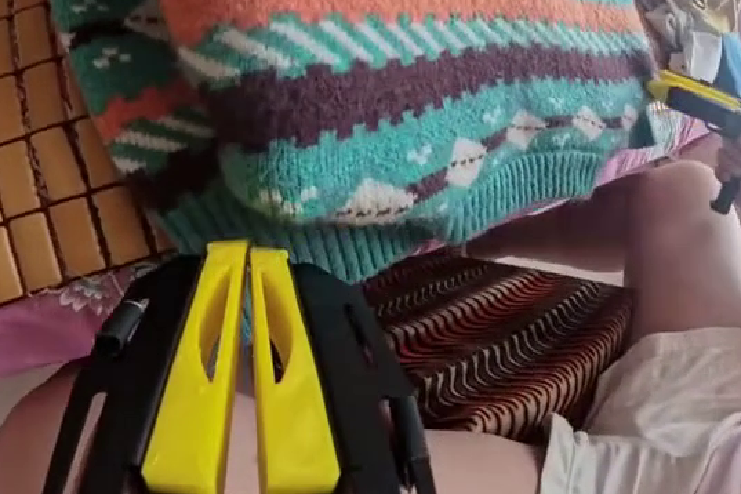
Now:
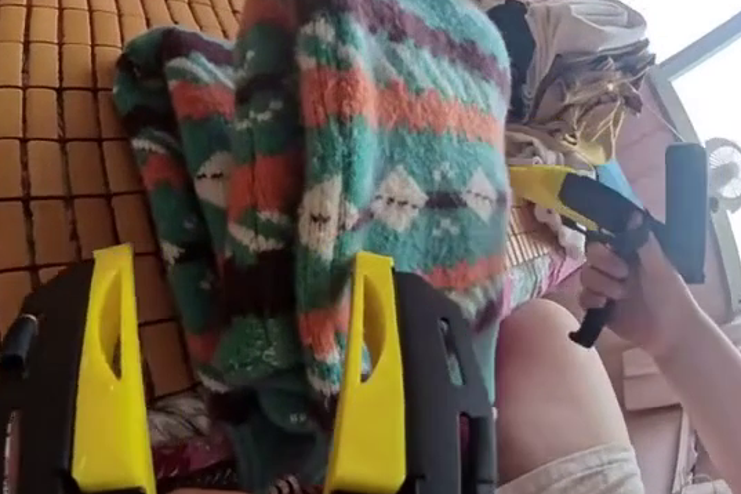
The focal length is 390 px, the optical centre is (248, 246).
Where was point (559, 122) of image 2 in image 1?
out of view
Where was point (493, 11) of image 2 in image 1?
out of view
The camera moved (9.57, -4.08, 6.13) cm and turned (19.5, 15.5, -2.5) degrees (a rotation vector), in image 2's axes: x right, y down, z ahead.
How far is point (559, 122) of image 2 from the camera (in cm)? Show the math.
In image 1: out of view, so can't triangulate
Depth by eye ≈ 56.1 cm
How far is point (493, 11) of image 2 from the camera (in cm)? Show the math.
In image 1: out of view, so can't triangulate
Depth by eye ≈ 63.8 cm
